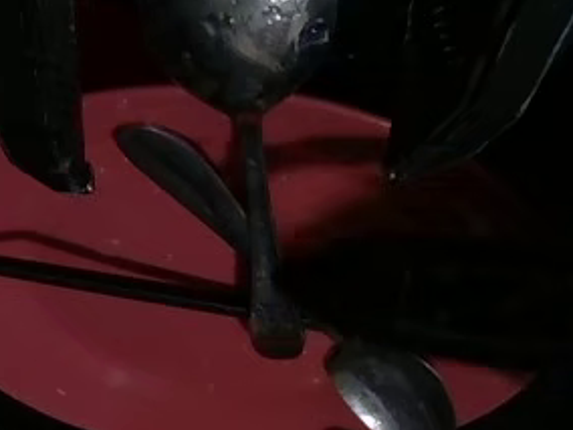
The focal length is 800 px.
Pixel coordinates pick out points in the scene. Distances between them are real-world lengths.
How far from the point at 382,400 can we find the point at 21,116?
228 millimetres

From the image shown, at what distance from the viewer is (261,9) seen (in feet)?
0.462

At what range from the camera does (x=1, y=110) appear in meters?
0.089

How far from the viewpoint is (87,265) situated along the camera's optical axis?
0.862ft

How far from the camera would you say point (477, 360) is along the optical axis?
0.270 metres

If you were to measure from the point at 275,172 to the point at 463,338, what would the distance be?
0.081 meters

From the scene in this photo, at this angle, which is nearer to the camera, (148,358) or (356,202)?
(356,202)

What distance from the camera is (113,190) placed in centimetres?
23.2

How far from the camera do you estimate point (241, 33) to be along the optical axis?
142 millimetres

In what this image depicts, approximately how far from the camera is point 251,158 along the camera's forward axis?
0.203 meters

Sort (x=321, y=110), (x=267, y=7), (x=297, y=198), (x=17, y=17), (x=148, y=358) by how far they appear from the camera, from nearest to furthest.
(x=17, y=17) < (x=267, y=7) < (x=321, y=110) < (x=297, y=198) < (x=148, y=358)

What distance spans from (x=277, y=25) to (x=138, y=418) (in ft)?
0.782

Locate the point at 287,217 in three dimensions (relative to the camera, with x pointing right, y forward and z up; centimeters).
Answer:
(-0.1, 24.4, -0.1)

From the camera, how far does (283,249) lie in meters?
0.253

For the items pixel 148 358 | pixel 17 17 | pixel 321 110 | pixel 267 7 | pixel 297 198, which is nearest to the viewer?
pixel 17 17

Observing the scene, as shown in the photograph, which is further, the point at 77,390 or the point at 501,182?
the point at 77,390

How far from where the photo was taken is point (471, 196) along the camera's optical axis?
0.754 ft

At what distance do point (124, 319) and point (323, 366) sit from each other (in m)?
0.081

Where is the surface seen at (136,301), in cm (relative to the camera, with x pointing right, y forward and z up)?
(-5.6, 29.3, -3.2)

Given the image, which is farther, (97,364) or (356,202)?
(97,364)

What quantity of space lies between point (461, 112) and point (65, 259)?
0.629 feet

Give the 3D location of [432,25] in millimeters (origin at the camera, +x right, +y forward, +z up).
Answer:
(16, 97, 22)
